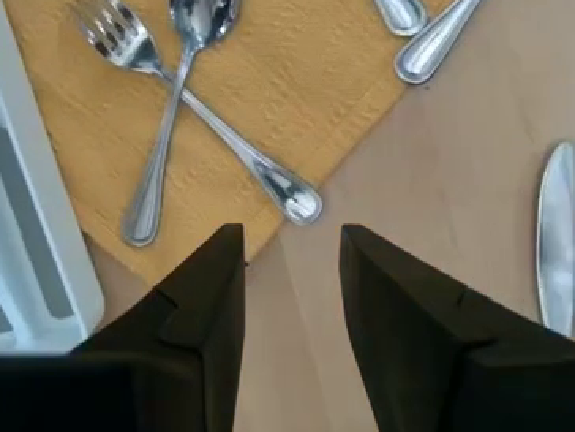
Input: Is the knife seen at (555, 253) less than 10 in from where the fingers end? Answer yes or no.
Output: Yes
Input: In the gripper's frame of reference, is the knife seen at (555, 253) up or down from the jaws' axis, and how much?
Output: Down 3.2 in
